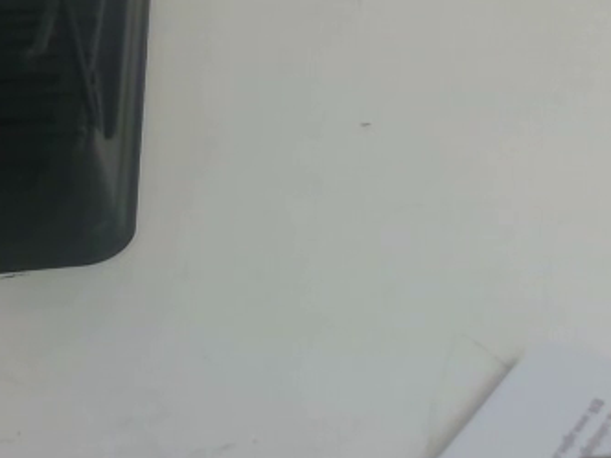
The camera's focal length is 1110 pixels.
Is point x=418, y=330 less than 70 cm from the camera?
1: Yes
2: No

1

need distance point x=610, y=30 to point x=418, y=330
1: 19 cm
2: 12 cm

1

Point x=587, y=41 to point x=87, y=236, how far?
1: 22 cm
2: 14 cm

1

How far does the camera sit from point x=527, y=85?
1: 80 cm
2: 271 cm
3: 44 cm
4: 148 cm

3

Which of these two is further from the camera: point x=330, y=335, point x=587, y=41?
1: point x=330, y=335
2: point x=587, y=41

2

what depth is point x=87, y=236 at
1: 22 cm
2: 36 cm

2

